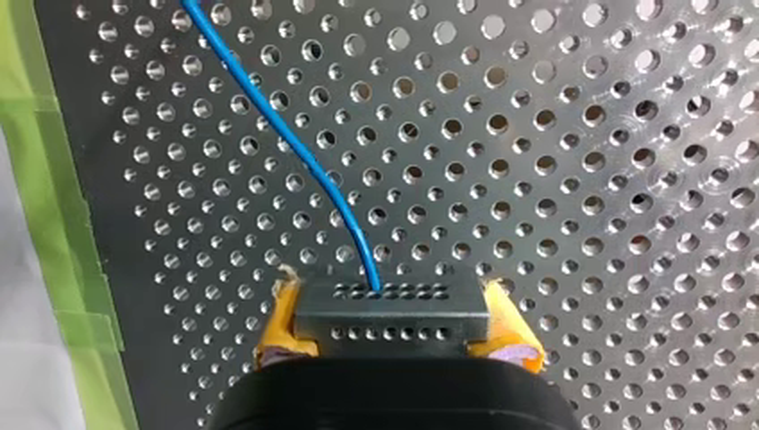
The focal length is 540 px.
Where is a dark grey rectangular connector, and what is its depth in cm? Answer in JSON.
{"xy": [414, 319], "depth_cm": 12.0}
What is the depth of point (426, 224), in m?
0.26
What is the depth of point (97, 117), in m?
0.28
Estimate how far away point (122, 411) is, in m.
0.35
